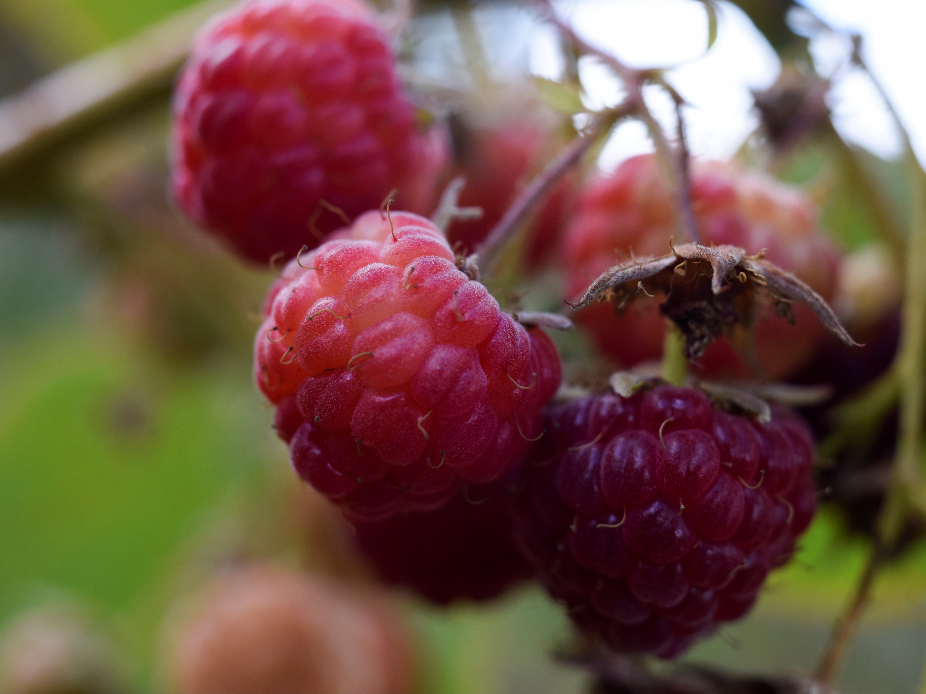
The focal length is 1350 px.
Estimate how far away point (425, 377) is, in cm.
7.6
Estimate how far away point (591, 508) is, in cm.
8.1
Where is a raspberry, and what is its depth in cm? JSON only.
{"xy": [663, 513], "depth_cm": 8.0}
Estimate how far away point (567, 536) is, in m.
0.083
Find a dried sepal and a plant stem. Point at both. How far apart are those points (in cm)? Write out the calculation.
Dried sepal: at (709, 292), depth ≈ 8.1 cm
Plant stem: at (543, 188), depth ≈ 8.5 cm
Gap in the image plane ≈ 1.2 cm
Depth gap = 8.5 - 8.1 = 0.4 cm
Distance = √(gap in the image plane² + depth gap²) = √(1.2² + 0.4²) = 1.3 cm
